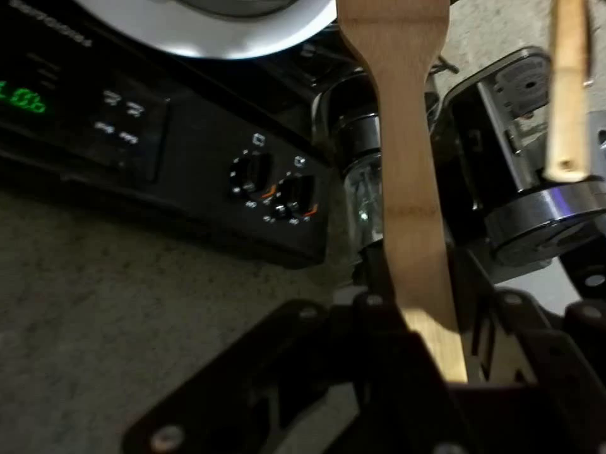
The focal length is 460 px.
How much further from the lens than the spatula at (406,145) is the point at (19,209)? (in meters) 0.27 metres
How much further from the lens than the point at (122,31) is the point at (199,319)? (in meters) 0.13 metres
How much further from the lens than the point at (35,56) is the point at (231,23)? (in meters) 0.11 metres
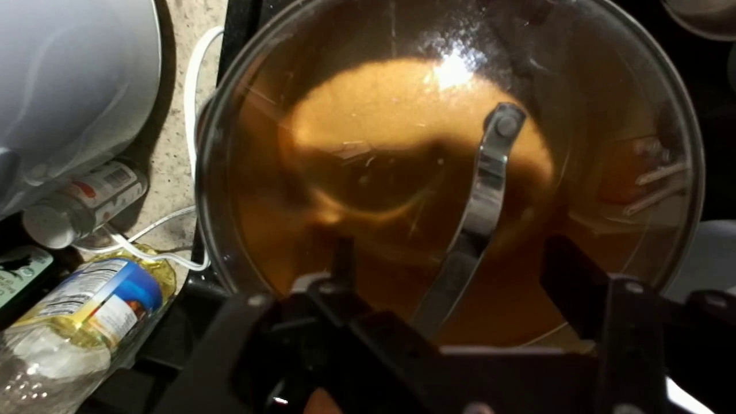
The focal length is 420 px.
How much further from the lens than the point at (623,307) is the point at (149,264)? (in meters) 0.34 metres
